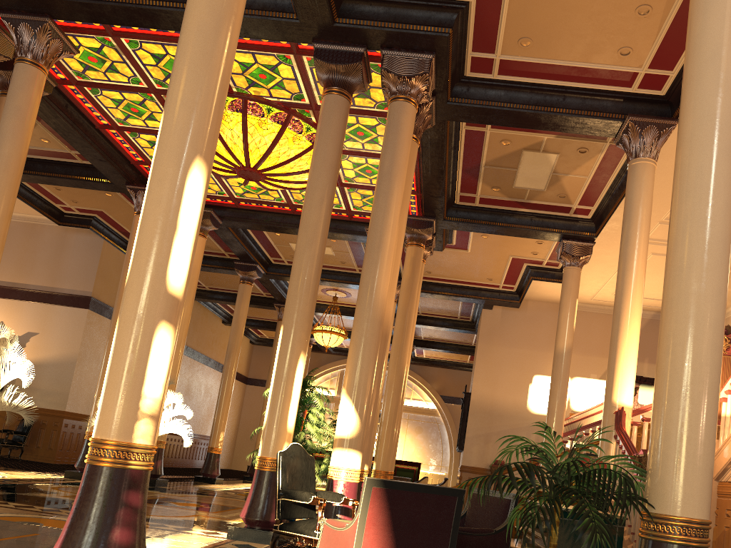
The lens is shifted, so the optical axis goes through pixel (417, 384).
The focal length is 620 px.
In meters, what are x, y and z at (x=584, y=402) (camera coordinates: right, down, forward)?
(4.76, 0.49, 17.35)

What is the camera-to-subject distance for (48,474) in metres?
12.1

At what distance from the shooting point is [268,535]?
666 cm

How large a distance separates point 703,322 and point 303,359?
4.68m

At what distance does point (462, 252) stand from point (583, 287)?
3.77m

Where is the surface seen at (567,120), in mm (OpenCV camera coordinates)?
(2011, -3567, 8372)

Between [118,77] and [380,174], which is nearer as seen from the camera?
[380,174]

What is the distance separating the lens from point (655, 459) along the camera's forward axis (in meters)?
3.49

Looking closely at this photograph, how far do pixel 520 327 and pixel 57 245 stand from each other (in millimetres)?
12757

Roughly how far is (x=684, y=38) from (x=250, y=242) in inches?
444

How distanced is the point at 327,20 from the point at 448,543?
630 centimetres

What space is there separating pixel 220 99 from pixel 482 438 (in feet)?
47.1

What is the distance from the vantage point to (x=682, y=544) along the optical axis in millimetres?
3308

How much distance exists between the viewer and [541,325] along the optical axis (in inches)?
706

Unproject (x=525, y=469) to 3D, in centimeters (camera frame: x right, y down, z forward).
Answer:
(61, 46, 339)

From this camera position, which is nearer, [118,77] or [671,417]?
[671,417]

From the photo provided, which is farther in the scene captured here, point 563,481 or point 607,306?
point 607,306

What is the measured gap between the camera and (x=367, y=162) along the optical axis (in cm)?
1086

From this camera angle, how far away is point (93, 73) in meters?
9.26

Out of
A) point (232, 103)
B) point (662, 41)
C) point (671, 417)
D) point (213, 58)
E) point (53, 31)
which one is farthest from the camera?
point (232, 103)

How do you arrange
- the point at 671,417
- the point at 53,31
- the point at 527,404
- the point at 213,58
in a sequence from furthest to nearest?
the point at 527,404 > the point at 53,31 > the point at 213,58 > the point at 671,417

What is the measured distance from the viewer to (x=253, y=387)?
96.5 ft

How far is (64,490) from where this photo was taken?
9.45 m
